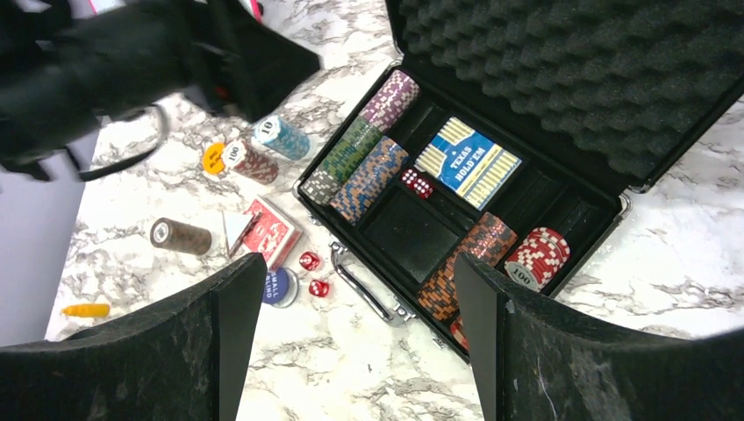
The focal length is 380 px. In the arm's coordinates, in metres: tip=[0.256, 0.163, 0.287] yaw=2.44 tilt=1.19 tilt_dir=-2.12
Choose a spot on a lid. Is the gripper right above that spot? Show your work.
Lid: pixel (605, 78)
Going straight down, the gripper lands at: (469, 300)
Error right in the picture: about 0.130 m
Error up in the picture: about 0.148 m
Picture right, in the arm's axes = (cos(yaw), sin(yaw)) = (cos(2.44), sin(2.44)) = (-0.764, 0.645)
Picture up, in the arm's axes = (-sin(yaw), cos(yaw)) = (-0.645, -0.764)
Move = error right * picture right + error up * picture up = 0.130 * (-0.764, 0.645) + 0.148 * (-0.645, -0.764) = (-0.195, -0.029) m
Target = tip + move = (0.256, 0.163) + (-0.195, -0.029) = (0.061, 0.134) m
Distance to move = sqrt((-0.195)^2 + (-0.029)^2) = 0.197 m
Lined up (within 0.02 m)? 0.197 >= 0.02, so no
